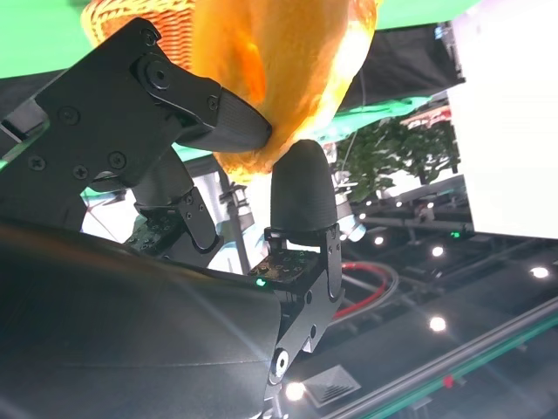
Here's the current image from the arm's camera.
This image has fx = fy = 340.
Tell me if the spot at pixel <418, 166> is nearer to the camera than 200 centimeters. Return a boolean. False
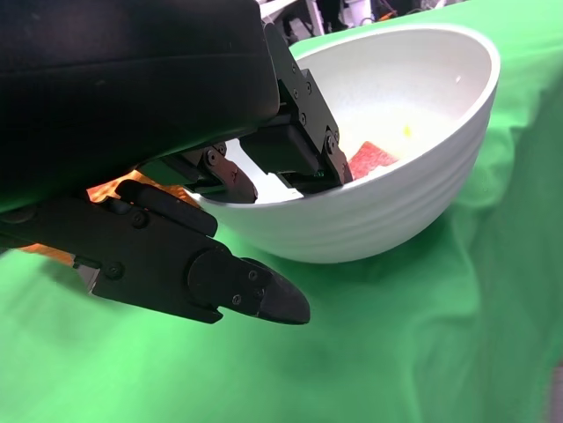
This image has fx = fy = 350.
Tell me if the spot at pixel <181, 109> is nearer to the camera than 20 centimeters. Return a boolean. True
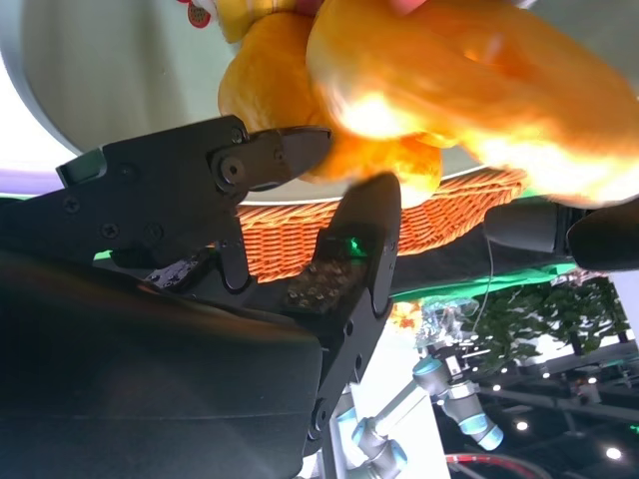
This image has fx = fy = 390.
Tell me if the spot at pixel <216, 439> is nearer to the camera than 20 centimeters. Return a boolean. True
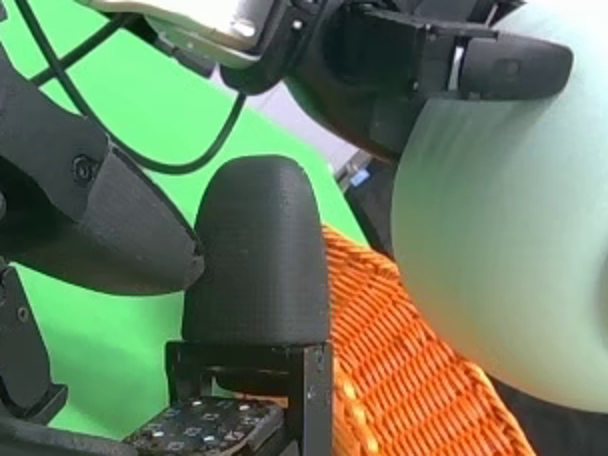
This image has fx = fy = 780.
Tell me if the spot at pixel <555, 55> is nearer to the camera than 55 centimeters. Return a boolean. True
